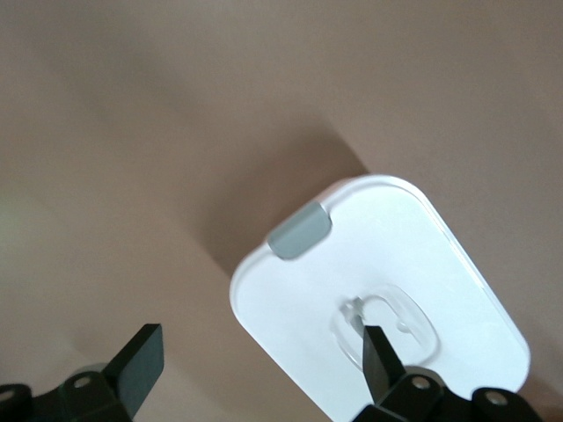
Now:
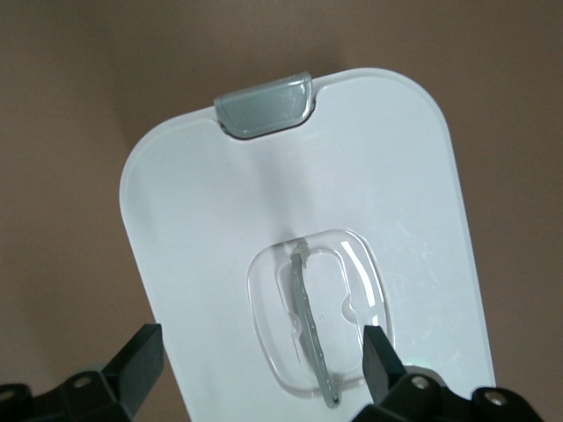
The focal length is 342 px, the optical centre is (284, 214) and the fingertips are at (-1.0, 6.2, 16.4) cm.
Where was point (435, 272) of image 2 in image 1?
[450, 285]
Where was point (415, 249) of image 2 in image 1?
[431, 277]
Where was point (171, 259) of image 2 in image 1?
[281, 337]
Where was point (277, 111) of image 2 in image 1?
[310, 234]
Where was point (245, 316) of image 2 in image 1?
[336, 350]
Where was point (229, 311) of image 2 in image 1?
[326, 352]
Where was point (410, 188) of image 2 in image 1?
[414, 244]
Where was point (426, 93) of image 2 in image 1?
[404, 183]
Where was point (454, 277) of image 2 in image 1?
[464, 284]
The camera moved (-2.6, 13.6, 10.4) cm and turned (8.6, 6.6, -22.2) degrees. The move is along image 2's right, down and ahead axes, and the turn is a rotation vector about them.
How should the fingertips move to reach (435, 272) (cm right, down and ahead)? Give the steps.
Match in image 1: (450, 285)
Lens distortion: small
Without the rotation = (450, 285) rotated by (-8.6, -6.6, 22.2) degrees = (364, 387)
Shift in y = 387 - 272 = 115 px
Pixels from centre = 387 - 214 = 173 px
Depth = (focal length * move down - pixels from centre * move ahead) / shift = (342 * 13.6 - 173 * 10.4) / 115 = (4651.2 - 1799.2) / 115 = 2852 / 115 = 24.8 cm
Right of the camera ≈ 11.1 cm
Down from the camera ≈ 4.2 cm
From the fingertips = (right, down, depth) - fingertips = (11.1, 4.2, 24.8) - (-1.0, 6.2, 16.4) = (12.1, -2.0, 8.4) cm
Between the fingers? no
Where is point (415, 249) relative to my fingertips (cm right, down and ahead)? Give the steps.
Match in image 1: (431, 277)
Lens distortion: small
Without the rotation = (431, 277) rotated by (-8.6, -6.6, 22.2) degrees = (349, 372)
Shift in y = 372 - 249 = 123 px
Pixels from centre = 372 - 214 = 158 px
Depth = (focal length * move down - pixels from centre * move ahead) / shift = (342 * 13.6 - 158 * 10.4) / 123 = (4651.2 - 1643.2) / 123 = 3008 / 123 = 24.5 cm
Right of the camera = (x - centre x) * depth / focal length = (415 - 284) * 24.5 / 342 = 9.4 cm
Down from the camera = (y - centre y) * depth / focal length = (249 - 214) * 24.5 / 342 = 2.5 cm
From the fingertips = (right, down, depth) - fingertips = (9.4, 2.5, 24.5) - (-1.0, 6.2, 16.4) = (10.4, -3.7, 8.1) cm
Between the fingers? no
